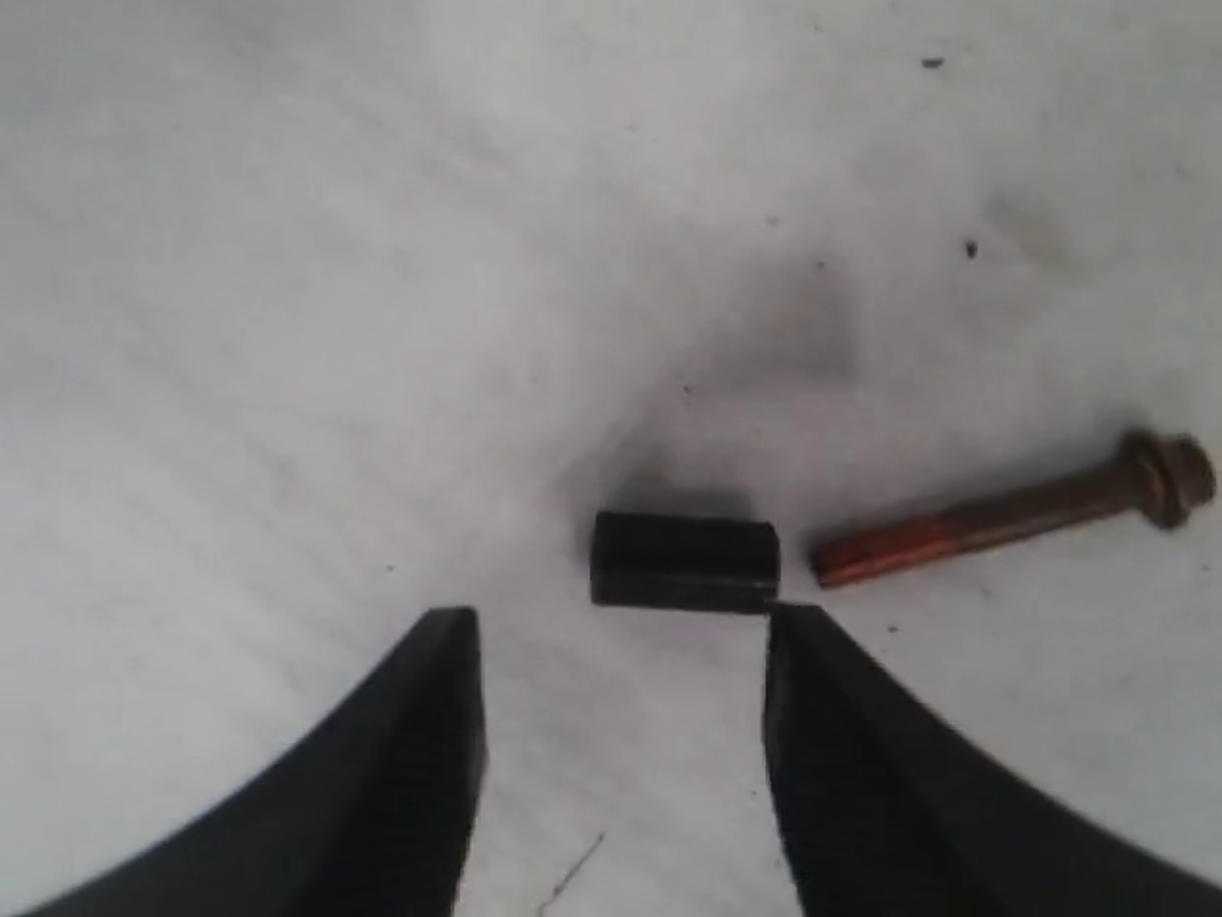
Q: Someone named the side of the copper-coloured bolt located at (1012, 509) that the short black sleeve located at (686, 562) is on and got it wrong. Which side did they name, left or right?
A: right
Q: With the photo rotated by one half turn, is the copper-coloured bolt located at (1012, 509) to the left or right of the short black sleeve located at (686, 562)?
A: left
